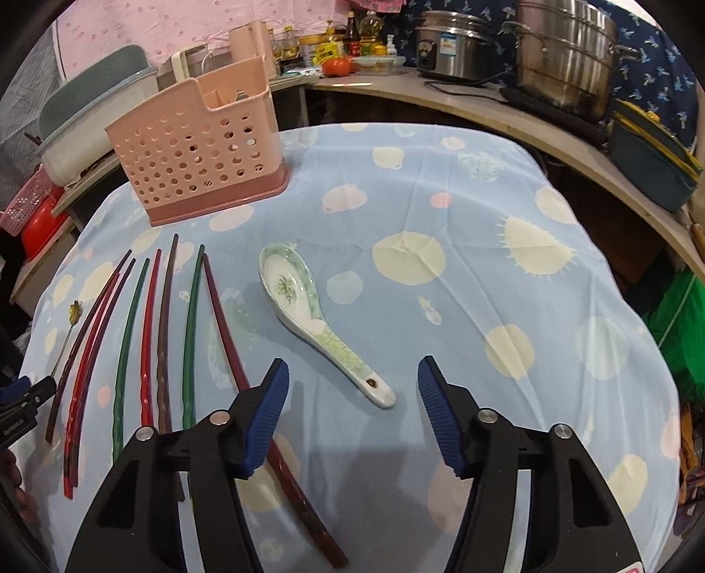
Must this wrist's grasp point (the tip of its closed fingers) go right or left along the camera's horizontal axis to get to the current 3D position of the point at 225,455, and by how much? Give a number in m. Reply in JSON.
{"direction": "left", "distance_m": 0.037}

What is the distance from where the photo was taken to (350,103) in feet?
2.353

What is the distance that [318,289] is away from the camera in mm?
178

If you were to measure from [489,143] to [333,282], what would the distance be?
27.3cm

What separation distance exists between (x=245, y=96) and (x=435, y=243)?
245mm

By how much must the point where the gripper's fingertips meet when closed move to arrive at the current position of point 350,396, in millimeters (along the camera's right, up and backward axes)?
(-3, -15, -6)

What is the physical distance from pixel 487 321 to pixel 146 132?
1.096 ft

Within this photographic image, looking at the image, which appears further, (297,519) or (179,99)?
(179,99)

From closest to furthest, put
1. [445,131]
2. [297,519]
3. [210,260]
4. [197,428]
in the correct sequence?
[197,428] < [297,519] < [210,260] < [445,131]

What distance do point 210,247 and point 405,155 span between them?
218 mm

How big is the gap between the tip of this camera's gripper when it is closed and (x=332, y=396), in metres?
0.021

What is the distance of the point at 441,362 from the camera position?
0.141 meters

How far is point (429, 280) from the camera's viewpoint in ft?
0.567

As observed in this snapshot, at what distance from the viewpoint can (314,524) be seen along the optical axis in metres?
0.095

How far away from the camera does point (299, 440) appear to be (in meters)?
0.122

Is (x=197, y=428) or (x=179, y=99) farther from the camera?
(x=179, y=99)

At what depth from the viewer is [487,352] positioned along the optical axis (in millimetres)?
140

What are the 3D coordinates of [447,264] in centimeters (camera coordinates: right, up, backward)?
(6.4, 2.2, -18.0)

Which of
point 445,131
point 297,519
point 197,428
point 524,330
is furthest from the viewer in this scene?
point 445,131

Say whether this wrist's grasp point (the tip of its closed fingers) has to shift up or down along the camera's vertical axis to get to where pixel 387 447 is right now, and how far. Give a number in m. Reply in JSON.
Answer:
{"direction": "down", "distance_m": 0.036}

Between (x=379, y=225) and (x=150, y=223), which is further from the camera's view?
(x=150, y=223)

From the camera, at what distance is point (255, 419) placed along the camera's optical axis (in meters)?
0.075

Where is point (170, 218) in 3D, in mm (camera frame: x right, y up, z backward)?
(-212, 90, -254)

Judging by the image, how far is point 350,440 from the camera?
0.121 metres

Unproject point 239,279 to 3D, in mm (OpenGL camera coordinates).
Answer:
(-85, 13, -191)

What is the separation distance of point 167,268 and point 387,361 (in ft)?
0.673

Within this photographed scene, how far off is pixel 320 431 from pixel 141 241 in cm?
29.3
